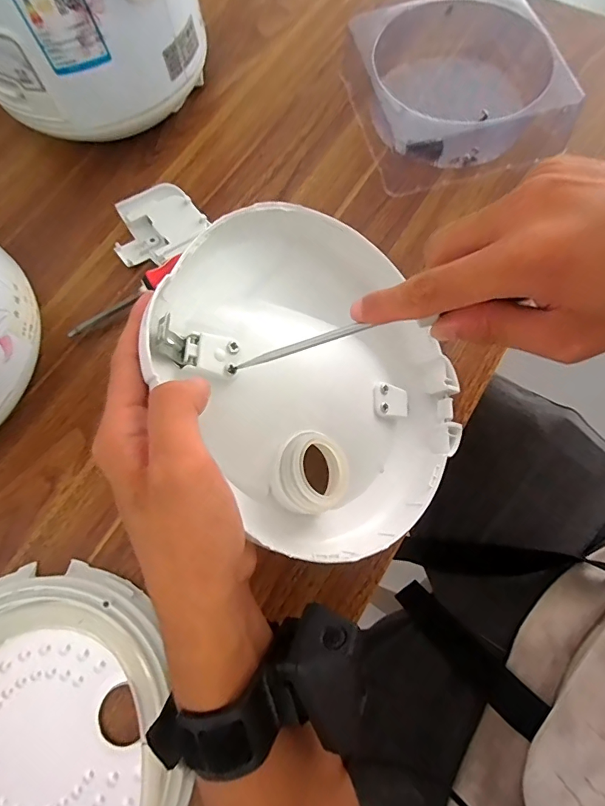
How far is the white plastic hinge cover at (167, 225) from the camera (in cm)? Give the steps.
Edges: (122, 221), (209, 221)
Real size ≈ 7.5 cm
Size in pixels = 209 − 122 = 87 px
Focal length ≈ 440 px
Distance = focal length × real size / size in pixels = 440 × 7.5 / 87 = 37.9 cm
